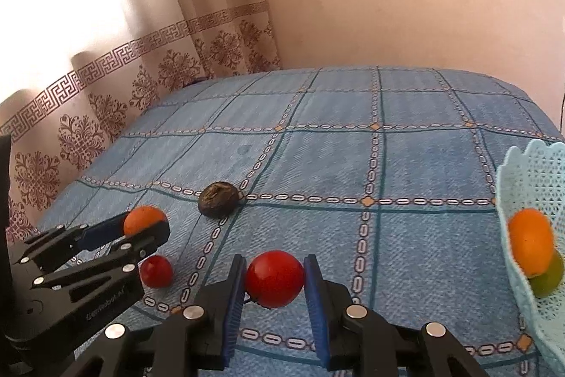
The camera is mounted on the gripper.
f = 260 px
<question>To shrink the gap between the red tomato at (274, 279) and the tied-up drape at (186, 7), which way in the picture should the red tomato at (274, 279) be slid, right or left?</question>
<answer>Left</answer>
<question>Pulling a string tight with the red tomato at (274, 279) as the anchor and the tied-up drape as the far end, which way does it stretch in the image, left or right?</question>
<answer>Left</answer>
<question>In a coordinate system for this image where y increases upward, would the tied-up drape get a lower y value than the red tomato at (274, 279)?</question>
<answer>No</answer>
